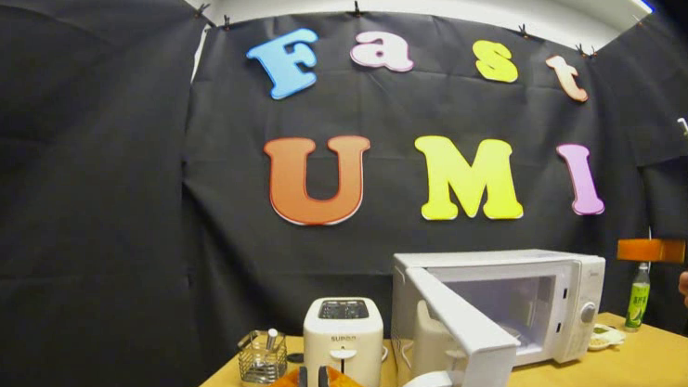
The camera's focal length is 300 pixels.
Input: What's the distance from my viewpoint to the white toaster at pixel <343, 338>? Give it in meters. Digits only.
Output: 0.335
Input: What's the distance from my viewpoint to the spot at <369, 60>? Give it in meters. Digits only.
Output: 0.945
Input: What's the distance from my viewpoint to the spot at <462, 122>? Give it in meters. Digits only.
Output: 0.892
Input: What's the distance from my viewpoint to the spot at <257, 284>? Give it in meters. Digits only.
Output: 0.736
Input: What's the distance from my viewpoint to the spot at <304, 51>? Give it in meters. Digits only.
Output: 0.933
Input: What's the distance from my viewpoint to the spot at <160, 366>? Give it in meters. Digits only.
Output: 0.530
